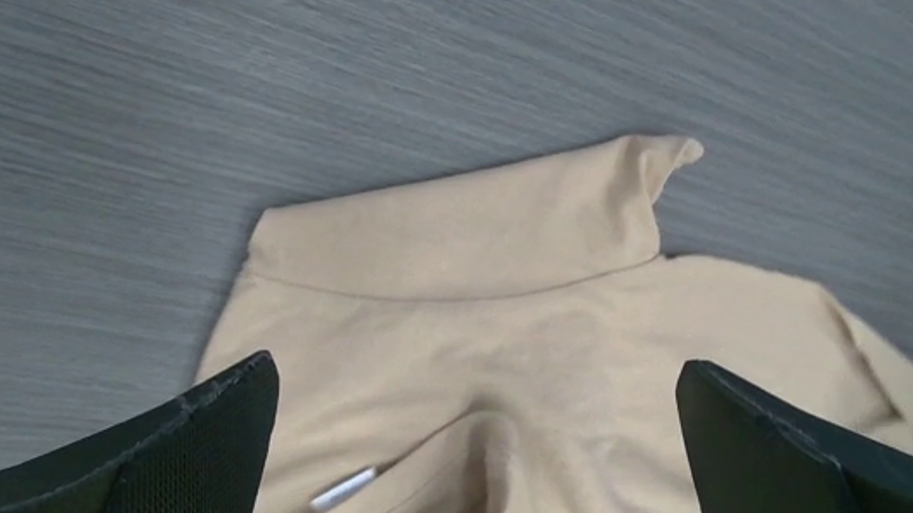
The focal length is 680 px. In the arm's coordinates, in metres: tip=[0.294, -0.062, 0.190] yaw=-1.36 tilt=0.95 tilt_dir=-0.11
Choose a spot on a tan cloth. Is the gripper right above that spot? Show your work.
Tan cloth: pixel (484, 333)
Going straight down, the gripper lands at: (332, 326)
Gap right in the picture: about 0.075 m
Gap up in the picture: about -0.005 m
Picture right, in the arm's axes = (cos(yaw), sin(yaw)) = (cos(-1.36), sin(-1.36)) = (0.209, -0.978)
Picture up, in the arm's axes = (-sin(yaw), cos(yaw)) = (0.978, 0.209)
Move = gap right * picture right + gap up * picture up = 0.075 * (0.209, -0.978) + (-0.005) * (0.978, 0.209) = (0.011, -0.074) m
Goal = tip + move = (0.294, -0.062) + (0.011, -0.074) = (0.305, -0.136) m
Length of the move = sqrt(0.011^2 + (-0.074)^2) = 0.075 m
Lined up (within 0.02 m)? 0.075 >= 0.02, so no
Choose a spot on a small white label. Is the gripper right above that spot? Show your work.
Small white label: pixel (330, 498)
Going straight down, the gripper lands at: (332, 326)
Gap right in the picture: about 0.000 m
Gap up in the picture: about -0.079 m
Picture right, in the arm's axes = (cos(yaw), sin(yaw)) = (cos(-1.36), sin(-1.36)) = (0.209, -0.978)
Picture up, in the arm's axes = (-sin(yaw), cos(yaw)) = (0.978, 0.209)
Move = gap right * picture right + gap up * picture up = 0.000 * (0.209, -0.978) + (-0.079) * (0.978, 0.209) = (-0.077, -0.017) m
Goal = tip + move = (0.294, -0.062) + (-0.077, -0.017) = (0.217, -0.079) m
Length of the move = sqrt((-0.077)^2 + (-0.017)^2) = 0.079 m
Lined up (within 0.02 m)? 0.079 >= 0.02, so no
